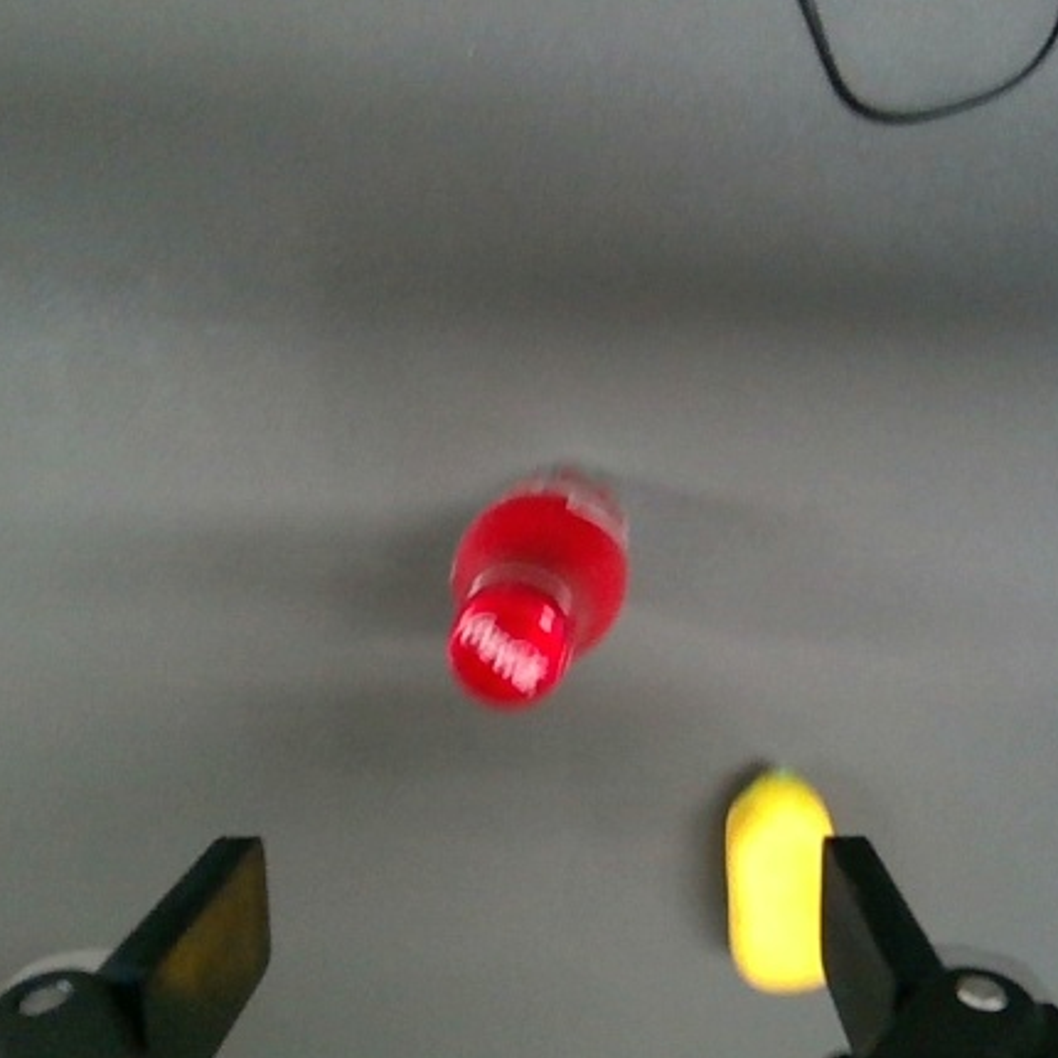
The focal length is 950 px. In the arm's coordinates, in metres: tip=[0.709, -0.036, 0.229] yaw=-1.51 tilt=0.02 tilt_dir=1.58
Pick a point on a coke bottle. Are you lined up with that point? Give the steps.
Coke bottle: pixel (537, 586)
Spot straight below the gripper: (581, 590)
Offset right in the image ~ -0.003 m
Offset up in the image ~ 0.033 m
Image right, in the arm's axes = (cos(yaw), sin(yaw)) = (cos(-1.51), sin(-1.51)) = (0.061, -0.998)
Image up, in the arm's axes = (-sin(yaw), cos(yaw)) = (0.998, 0.061)
Move = offset right * image right + offset up * image up = -0.003 * (0.061, -0.998) + 0.033 * (0.998, 0.061) = (0.033, 0.005) m
Target = tip + move = (0.709, -0.036) + (0.033, 0.005) = (0.742, -0.031) m
Distance to move = sqrt(0.033**2 + 0.005**2) = 0.033 m
Lined up (within 0.02 m)? 0.033 >= 0.02, so no
